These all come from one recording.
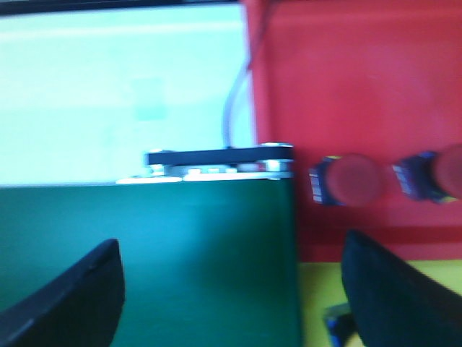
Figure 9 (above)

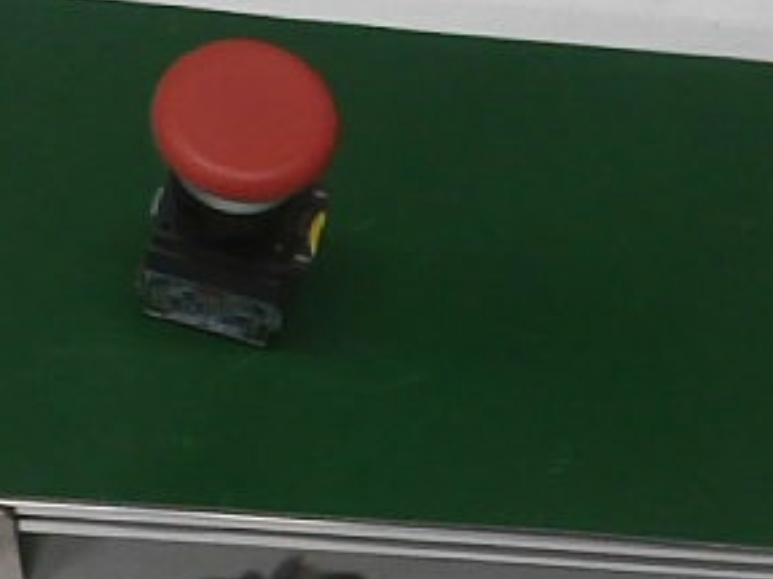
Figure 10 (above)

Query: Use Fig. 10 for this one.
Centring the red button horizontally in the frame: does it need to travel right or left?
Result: Right
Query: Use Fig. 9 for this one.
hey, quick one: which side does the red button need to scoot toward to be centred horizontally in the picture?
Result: Left
